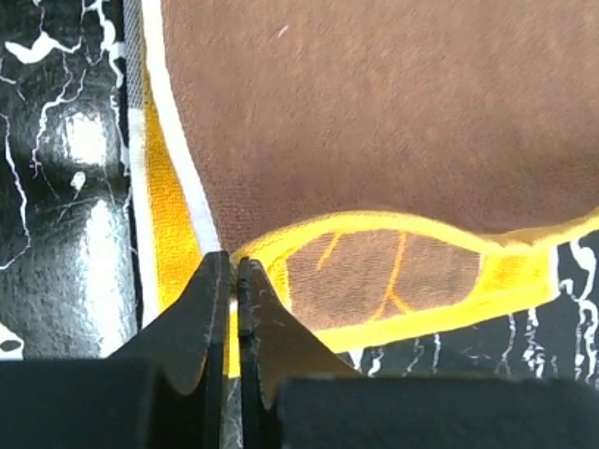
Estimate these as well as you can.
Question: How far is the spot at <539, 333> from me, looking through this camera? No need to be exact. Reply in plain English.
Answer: Roughly 37 centimeters.

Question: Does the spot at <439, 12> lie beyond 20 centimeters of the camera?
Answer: Yes

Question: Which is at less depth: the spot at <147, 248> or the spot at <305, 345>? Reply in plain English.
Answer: That's the spot at <305, 345>.

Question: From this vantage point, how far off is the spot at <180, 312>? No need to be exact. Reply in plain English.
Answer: It's 10 centimeters away.

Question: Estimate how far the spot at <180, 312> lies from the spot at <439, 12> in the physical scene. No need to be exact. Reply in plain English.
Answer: Around 21 centimeters, point to point.

